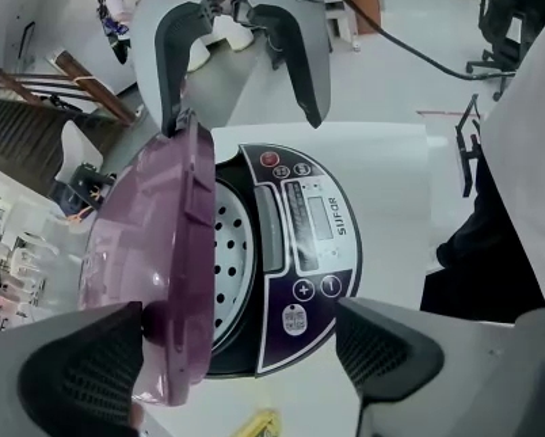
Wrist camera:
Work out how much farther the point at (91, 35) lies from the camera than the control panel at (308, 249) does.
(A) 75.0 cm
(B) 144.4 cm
(B)
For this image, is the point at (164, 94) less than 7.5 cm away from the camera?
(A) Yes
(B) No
(B)
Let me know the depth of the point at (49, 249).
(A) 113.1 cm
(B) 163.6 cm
(B)
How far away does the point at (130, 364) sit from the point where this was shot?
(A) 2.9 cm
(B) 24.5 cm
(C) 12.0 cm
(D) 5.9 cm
(D)
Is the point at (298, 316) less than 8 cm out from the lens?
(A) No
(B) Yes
(A)
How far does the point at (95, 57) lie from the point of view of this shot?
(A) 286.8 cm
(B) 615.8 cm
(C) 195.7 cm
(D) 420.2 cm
(C)
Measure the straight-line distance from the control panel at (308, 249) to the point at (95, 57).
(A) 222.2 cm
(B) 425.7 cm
(B)
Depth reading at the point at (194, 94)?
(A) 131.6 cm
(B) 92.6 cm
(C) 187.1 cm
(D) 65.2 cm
(C)
